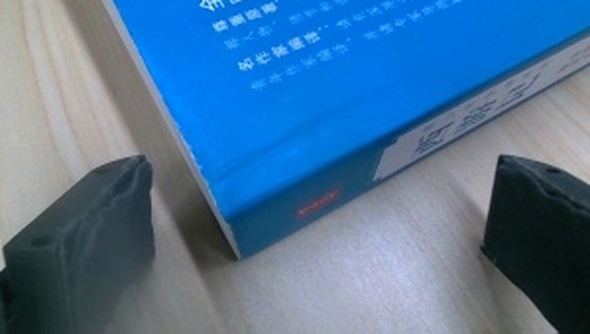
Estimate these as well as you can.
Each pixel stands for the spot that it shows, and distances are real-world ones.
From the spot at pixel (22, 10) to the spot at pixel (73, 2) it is 17 mm.
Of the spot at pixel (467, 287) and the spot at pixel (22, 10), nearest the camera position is the spot at pixel (467, 287).
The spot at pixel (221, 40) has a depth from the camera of 89 mm.
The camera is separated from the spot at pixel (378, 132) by 84 mm.
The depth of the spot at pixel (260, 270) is 101 mm.
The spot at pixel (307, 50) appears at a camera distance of 90 mm.
